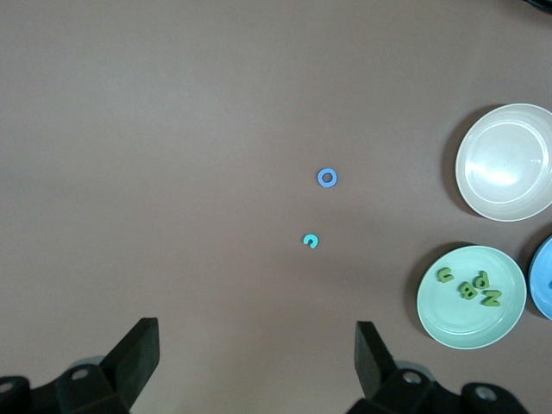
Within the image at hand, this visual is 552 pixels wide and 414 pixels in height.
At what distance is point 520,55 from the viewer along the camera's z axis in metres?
0.557

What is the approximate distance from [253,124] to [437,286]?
1.458 ft

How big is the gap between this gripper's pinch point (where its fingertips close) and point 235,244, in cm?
44.2

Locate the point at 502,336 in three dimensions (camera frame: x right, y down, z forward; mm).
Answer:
(410, 231, 607)

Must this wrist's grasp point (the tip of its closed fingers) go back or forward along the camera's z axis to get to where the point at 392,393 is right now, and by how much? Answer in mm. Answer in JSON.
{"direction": "back", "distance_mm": 68}

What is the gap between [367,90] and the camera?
56.3 centimetres

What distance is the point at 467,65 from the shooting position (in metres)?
0.558

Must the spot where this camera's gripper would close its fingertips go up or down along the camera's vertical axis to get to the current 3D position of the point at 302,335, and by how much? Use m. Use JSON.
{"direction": "down", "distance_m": 0.175}

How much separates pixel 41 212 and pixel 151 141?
0.236m

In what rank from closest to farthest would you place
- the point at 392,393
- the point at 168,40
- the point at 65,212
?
1. the point at 392,393
2. the point at 168,40
3. the point at 65,212

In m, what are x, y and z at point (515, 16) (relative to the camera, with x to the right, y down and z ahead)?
(0.390, -0.319, 0.547)

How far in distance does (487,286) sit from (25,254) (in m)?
0.840

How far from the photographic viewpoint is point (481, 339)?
0.619 metres

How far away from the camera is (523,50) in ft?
1.822

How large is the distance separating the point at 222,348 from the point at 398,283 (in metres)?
0.352

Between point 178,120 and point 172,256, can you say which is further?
point 172,256

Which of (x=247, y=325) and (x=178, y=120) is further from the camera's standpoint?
(x=247, y=325)

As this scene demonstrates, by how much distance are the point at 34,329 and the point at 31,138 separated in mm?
354

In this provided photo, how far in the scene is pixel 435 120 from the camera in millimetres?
571

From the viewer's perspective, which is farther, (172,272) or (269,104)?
(172,272)

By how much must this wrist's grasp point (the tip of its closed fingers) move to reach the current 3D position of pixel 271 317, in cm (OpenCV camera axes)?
(-0.4, 13.8, 46.0)

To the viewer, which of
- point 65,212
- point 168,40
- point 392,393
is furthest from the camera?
point 65,212

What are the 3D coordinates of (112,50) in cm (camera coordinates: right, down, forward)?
(-27.4, -26.4, 54.6)

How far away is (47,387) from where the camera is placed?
0.106 metres

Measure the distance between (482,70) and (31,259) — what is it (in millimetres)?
857

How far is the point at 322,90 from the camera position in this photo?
56.2 centimetres

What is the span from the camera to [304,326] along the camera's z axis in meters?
0.628
